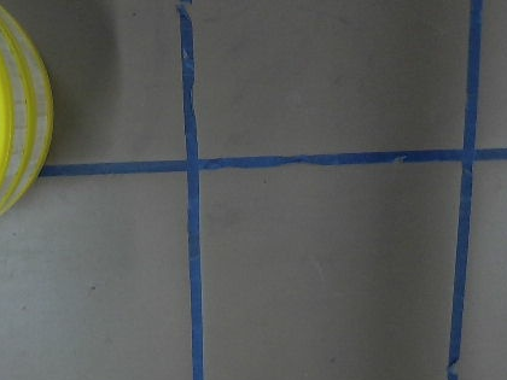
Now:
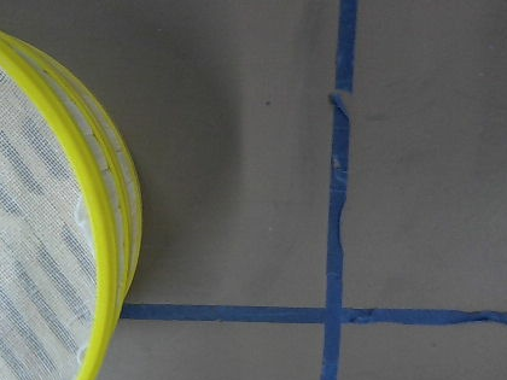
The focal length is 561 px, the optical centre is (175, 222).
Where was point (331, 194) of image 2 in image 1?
[183, 77]
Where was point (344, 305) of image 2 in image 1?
[199, 157]
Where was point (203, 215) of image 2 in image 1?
[95, 97]
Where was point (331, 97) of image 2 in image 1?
[177, 7]
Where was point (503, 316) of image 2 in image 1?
[312, 159]
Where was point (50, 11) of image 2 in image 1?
out of view
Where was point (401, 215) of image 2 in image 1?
[233, 89]
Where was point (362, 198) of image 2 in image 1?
[205, 78]
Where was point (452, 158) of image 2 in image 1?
[265, 46]
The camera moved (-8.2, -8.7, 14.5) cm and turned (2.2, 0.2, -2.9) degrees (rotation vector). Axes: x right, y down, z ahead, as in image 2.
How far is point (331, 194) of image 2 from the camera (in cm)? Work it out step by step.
In image 1: (183, 77)
Lens distortion: small
Corrected for the turn = (183, 77) rotated by (-2.2, -0.2, 2.9) degrees = (188, 100)
Shift in x = 188 − 331 = -143 px
Pixels from centre = 188 − 175 = 13 px
Depth = (focal length × move right − pixels from centre × move ahead) ÷ shift = (561 × (-8.2) − 13 × 14.5) ÷ (-143) = (-4600.2 − 188.5) ÷ (-143) = -4788.7 ÷ (-143) = 33.5 cm
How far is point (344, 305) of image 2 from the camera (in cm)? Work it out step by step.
In image 1: (199, 157)
Lens distortion: small
Corrected for the turn = (199, 157) rotated by (-2.2, -0.2, 2.9) degrees = (200, 180)
Shift in x = 200 − 344 = -144 px
Pixels from centre = 200 − 175 = 25 px
Depth = (focal length × move right − pixels from centre × move ahead) ÷ shift = (561 × (-8.2) − 25 × 14.5) ÷ (-144) = (-4600.2 − 362.5) ÷ (-144) = -4962.7 ÷ (-144) = 34.5 cm
